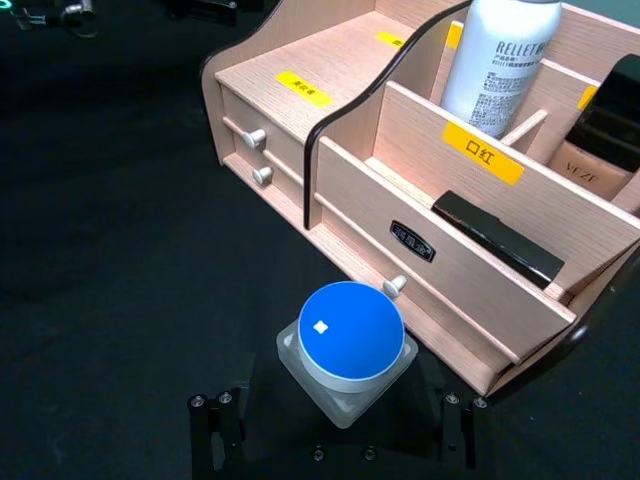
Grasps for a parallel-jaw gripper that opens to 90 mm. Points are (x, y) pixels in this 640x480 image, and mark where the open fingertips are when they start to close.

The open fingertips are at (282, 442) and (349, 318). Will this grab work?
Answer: No

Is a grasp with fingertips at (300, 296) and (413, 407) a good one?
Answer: Yes

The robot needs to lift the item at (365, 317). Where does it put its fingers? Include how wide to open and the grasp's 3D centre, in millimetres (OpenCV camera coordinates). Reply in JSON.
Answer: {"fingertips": [[296, 301], [407, 410]], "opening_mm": 86, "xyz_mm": [17, 63, 220]}

